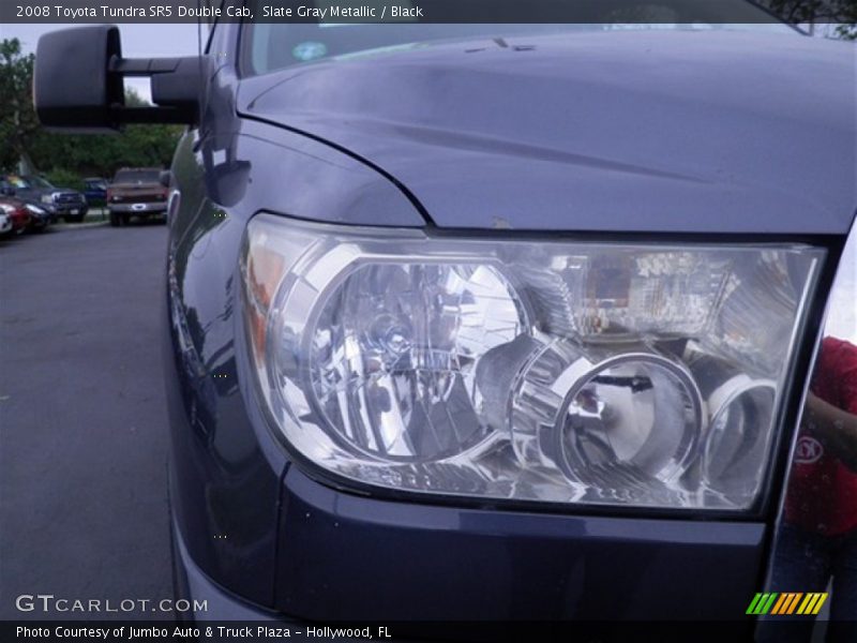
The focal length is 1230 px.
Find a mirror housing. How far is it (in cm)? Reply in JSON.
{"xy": [102, 76], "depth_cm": 317.5}
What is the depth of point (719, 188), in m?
2.053
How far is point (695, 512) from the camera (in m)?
2.063
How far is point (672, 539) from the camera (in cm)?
204.7
